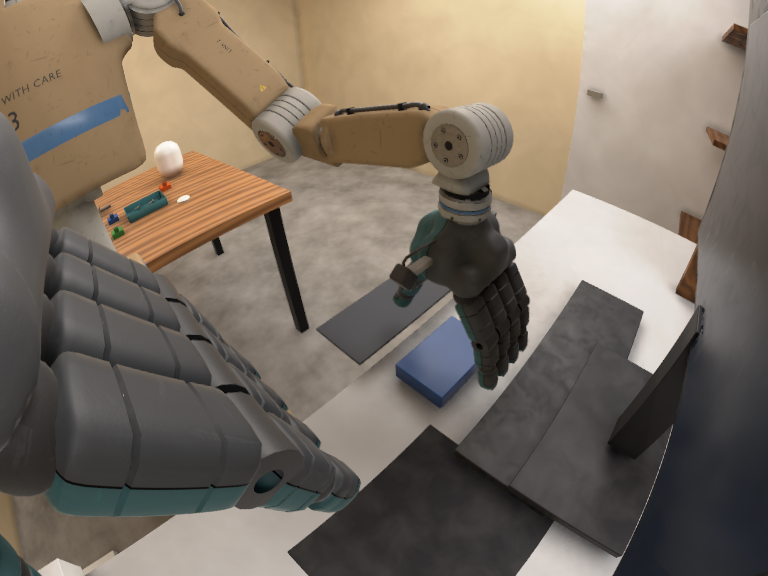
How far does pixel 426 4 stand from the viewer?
206.9 centimetres

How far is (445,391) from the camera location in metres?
0.474

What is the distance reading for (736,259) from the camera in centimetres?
19.3

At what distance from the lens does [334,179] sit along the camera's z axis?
3060mm

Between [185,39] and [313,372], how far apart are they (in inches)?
51.47

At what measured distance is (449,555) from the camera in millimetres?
324

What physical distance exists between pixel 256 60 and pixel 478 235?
17.09 inches

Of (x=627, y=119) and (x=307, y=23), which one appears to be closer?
(x=627, y=119)

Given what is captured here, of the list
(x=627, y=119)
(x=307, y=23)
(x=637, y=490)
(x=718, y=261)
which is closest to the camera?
(x=718, y=261)

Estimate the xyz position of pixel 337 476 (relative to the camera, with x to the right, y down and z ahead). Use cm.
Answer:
(-1.8, 7.3, 12.3)

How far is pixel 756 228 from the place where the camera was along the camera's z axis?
161 mm

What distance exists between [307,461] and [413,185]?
293.4cm

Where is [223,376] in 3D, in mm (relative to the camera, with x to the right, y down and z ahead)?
(-48, 27, 97)

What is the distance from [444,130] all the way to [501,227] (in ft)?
7.048

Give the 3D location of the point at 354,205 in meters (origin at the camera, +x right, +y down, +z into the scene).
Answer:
(-0.224, -0.626, 2.630)

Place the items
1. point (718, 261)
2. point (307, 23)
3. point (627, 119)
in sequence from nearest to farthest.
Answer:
1. point (718, 261)
2. point (627, 119)
3. point (307, 23)

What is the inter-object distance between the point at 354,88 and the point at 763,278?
3560 millimetres

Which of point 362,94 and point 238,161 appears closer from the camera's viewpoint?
point 362,94

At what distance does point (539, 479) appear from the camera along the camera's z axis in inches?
14.18

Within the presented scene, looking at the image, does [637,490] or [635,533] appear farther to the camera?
[637,490]

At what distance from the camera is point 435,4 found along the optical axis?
202.5 cm

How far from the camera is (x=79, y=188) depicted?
1.234 feet

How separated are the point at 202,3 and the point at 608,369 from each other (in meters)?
0.876
